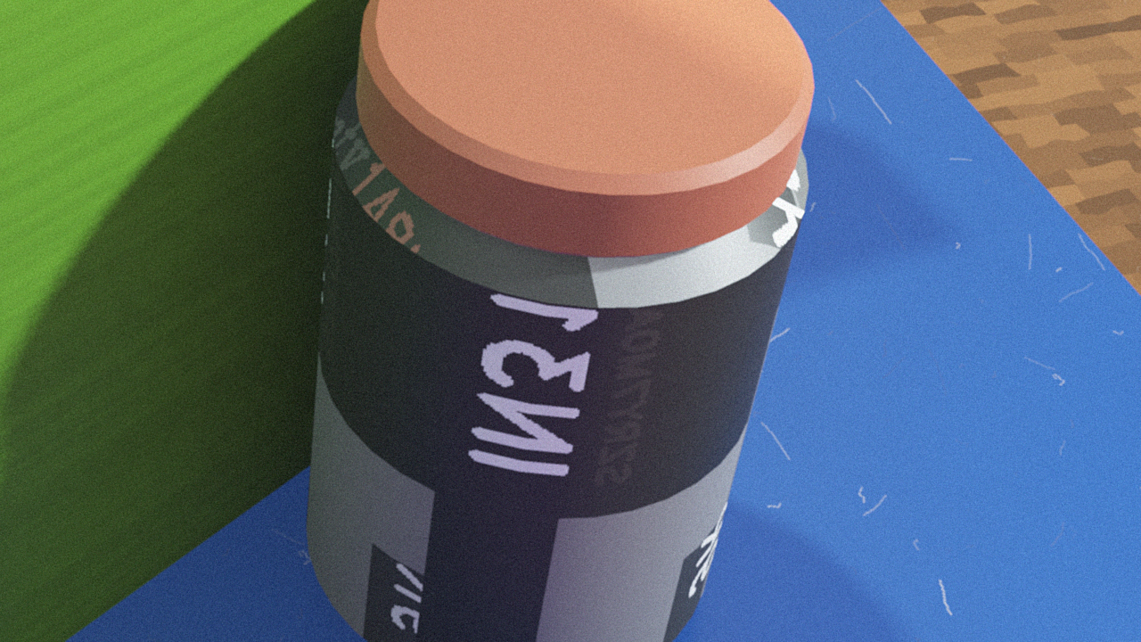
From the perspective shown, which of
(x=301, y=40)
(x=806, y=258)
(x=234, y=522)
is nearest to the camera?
(x=301, y=40)

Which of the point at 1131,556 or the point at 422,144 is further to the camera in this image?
the point at 1131,556

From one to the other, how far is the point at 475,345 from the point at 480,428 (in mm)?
16

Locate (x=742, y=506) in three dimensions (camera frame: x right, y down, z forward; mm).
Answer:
(33, 35, 403)

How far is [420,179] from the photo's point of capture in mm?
297

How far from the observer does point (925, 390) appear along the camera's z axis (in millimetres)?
434

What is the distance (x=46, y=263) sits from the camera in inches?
11.90

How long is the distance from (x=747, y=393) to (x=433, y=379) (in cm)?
5.3

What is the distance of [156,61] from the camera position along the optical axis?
29.8 cm

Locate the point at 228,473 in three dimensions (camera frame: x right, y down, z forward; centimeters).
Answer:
(-6.0, 2.7, 37.4)

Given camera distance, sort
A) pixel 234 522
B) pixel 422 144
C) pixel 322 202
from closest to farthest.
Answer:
1. pixel 422 144
2. pixel 322 202
3. pixel 234 522

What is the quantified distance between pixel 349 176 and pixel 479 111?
0.088ft

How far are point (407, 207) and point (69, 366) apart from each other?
2.34 inches

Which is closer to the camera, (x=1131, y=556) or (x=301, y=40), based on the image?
(x=301, y=40)

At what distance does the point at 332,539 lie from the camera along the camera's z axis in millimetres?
355

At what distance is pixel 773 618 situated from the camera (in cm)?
38.3

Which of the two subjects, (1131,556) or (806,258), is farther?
(806,258)

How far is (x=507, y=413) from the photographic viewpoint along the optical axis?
312 mm

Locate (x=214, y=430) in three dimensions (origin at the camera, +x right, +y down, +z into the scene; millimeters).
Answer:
(-61, 19, 362)

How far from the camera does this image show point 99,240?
30.9 centimetres

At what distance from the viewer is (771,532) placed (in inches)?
15.71

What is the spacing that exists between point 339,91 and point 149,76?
0.151 ft

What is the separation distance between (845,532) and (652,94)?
0.424 ft
